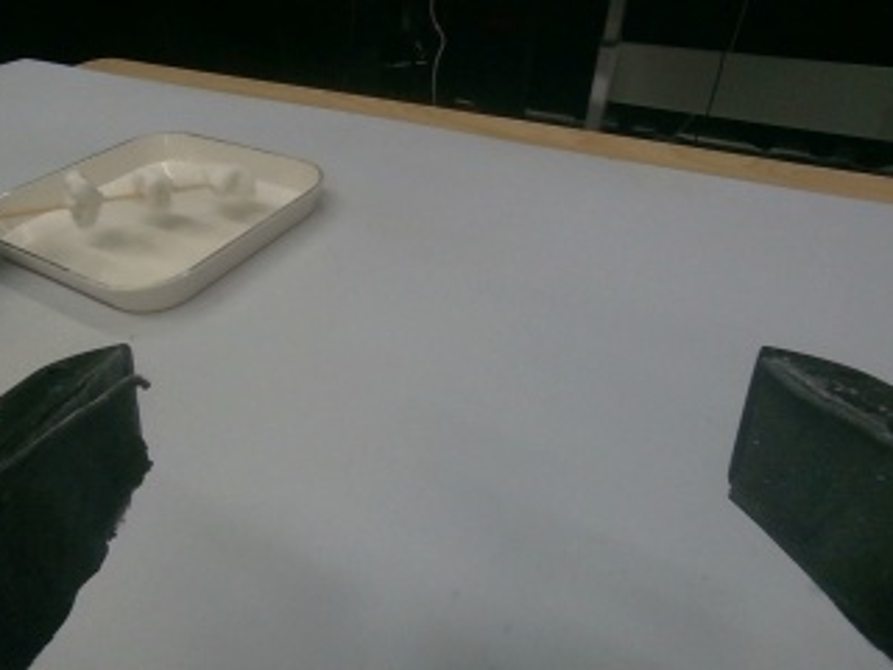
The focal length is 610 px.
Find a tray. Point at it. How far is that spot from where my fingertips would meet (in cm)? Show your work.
Where the fingertips would meet: at (420, 370), depth ≈ 11.2 cm
Tray: at (205, 280), depth ≈ 28.5 cm
Forward = object depth - fingertip depth = 28.5 - 11.2 = 17.3 cm
Right of the fingertips ≈ -8.8 cm
Down from the fingertips ≈ -3.2 cm
Distance = sqrt(forward^2 + right^2 + down^2) = sqrt(17.3^2 + (-8.8)^2 + (-3.2)^2) = 19.7 cm
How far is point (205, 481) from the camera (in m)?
0.204
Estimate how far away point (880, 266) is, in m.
0.291
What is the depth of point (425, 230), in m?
0.330
